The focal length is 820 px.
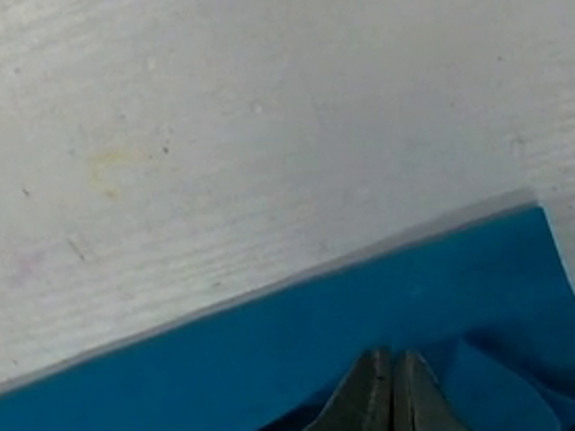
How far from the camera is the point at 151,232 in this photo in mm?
194

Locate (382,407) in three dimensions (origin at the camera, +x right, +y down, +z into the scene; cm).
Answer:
(1.3, 2.6, 11.1)

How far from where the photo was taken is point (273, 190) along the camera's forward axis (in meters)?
0.18

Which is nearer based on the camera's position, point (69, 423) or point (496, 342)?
point (496, 342)

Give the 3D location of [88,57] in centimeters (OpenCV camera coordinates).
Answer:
(-4.1, -3.3, 18.2)

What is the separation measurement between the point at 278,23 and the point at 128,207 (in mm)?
55

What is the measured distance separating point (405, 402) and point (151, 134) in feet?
0.32

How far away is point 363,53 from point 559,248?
61 mm

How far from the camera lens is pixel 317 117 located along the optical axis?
0.580 ft

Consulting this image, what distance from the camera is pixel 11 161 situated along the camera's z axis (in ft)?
0.64

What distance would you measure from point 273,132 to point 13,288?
0.253ft

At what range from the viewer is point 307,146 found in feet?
0.59

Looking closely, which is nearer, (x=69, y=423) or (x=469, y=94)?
(x=469, y=94)

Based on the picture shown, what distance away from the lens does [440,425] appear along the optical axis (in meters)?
0.10

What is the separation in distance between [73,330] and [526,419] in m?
0.11

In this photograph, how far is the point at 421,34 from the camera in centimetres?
16.6

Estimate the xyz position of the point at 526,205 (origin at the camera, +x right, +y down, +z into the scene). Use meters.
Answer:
(0.052, -0.002, 0.175)

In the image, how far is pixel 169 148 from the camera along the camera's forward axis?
7.32 inches

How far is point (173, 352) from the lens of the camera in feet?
0.66

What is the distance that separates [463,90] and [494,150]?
0.048ft
